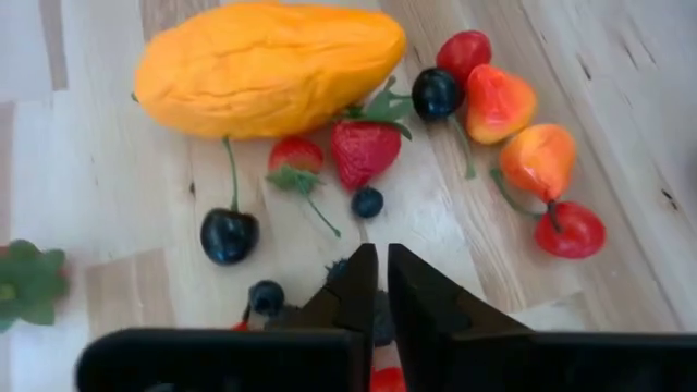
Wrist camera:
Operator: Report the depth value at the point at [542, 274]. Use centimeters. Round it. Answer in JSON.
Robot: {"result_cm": 16}
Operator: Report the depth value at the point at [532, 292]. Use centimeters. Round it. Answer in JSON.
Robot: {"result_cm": 16}
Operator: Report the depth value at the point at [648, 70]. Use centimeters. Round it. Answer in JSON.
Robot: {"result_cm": 19}
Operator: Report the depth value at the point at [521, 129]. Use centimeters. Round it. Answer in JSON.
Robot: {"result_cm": 16}
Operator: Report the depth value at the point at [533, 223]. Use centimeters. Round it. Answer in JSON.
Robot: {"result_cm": 17}
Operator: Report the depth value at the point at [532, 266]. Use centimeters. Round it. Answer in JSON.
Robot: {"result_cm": 16}
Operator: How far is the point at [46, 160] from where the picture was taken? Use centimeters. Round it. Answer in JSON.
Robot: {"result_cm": 18}
